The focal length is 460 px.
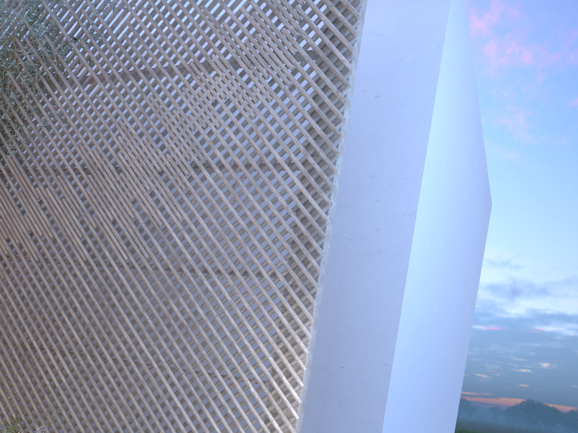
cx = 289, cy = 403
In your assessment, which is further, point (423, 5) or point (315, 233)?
point (423, 5)

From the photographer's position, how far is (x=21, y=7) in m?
3.94

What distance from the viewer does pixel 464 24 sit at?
433 centimetres

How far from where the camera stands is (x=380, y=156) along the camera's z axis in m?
4.01

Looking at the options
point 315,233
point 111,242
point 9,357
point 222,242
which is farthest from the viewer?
point 222,242

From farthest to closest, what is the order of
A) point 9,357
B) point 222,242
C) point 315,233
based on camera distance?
point 222,242 > point 9,357 > point 315,233

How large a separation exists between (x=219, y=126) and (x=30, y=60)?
2.04m

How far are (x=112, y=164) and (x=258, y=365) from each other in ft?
7.03

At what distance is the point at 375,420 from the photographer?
3950mm

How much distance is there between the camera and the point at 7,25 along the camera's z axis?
408 centimetres

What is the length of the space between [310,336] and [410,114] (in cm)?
230

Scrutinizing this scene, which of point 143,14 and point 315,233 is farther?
point 143,14

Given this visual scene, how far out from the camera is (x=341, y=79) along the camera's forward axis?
122 inches

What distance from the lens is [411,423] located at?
4.92 meters

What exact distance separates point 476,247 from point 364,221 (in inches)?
158

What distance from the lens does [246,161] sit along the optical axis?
3.39 m

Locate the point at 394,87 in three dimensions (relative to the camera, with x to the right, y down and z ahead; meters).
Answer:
(0.90, -2.70, 3.98)

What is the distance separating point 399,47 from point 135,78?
7.34ft

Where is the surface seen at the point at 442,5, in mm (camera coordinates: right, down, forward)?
(1260, -3270, 3820)

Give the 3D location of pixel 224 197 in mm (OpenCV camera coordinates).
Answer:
(-467, -1502, 3382)

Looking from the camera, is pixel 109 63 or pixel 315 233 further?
pixel 109 63

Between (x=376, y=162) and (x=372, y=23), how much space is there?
4.11ft

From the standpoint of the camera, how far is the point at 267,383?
3.30m
